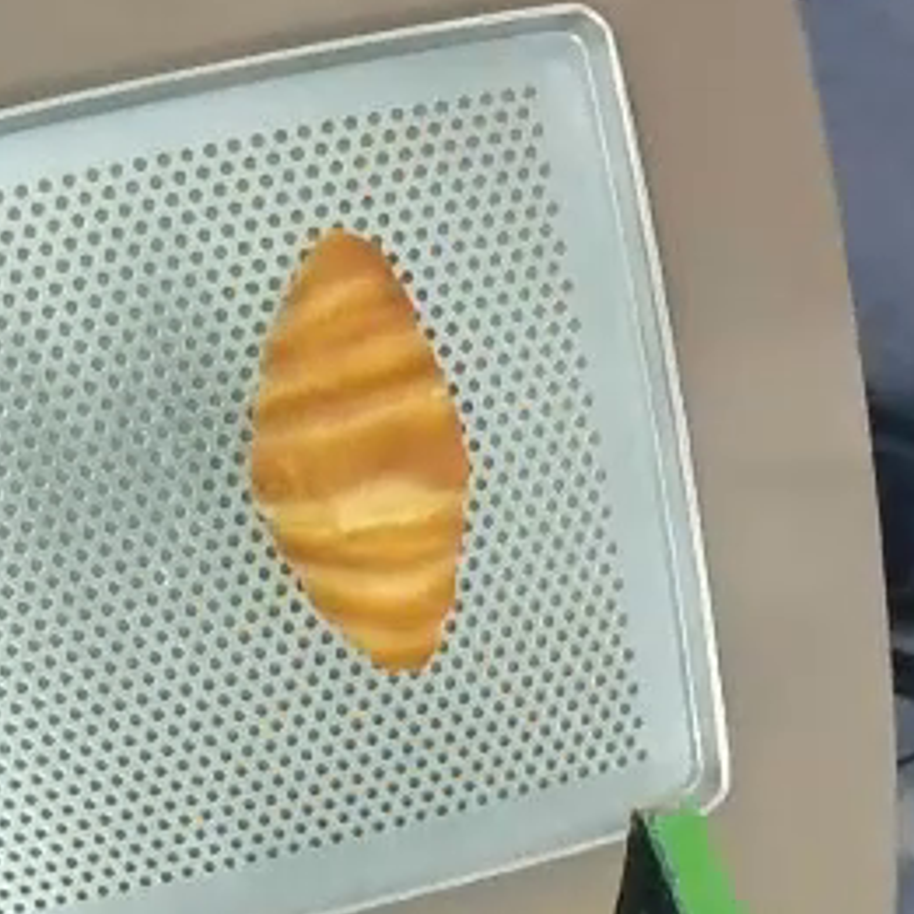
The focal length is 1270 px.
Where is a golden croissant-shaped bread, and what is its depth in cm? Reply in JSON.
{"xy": [362, 471], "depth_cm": 39.1}
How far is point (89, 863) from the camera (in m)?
0.451
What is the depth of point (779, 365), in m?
0.453
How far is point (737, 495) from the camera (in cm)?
45.9
